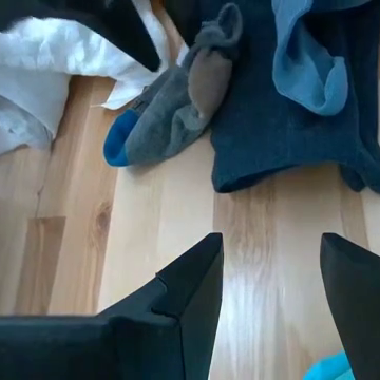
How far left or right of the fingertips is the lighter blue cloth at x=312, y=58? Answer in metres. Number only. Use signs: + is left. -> -0.033
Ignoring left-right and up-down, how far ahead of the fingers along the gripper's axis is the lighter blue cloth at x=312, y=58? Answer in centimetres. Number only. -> 11.7
